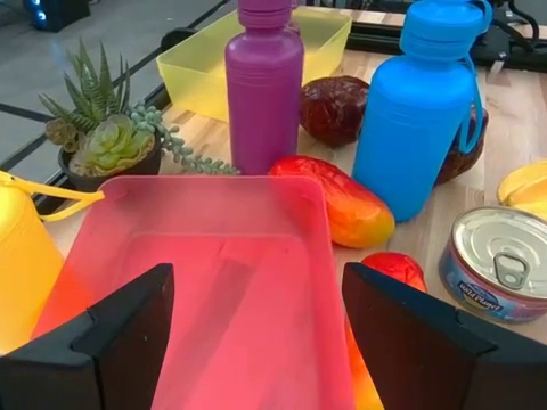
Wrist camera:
[request] Does the purple bottle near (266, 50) lie on the left-hand or right-hand side of the gripper?
[reply] right
[request] Up or down in the image to point at the purple bottle?
[reply] up
[request] how far sideways is the pink tray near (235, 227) from the tool tip
[cm]
[reply] 0.7 cm left
[request] How far must I push the gripper forward so the fingertips line up with the purple bottle (cm)?
[reply] 24.5 cm
[request] what is distance of the pink tray to the camera
[cm]
[reply] 34.6 cm
